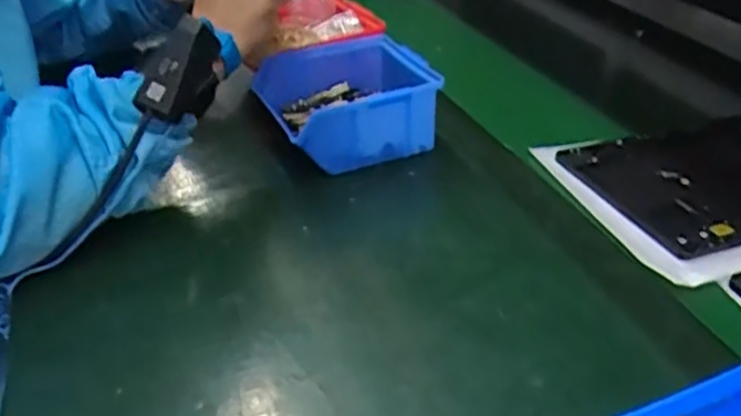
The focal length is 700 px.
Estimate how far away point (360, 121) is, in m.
0.58
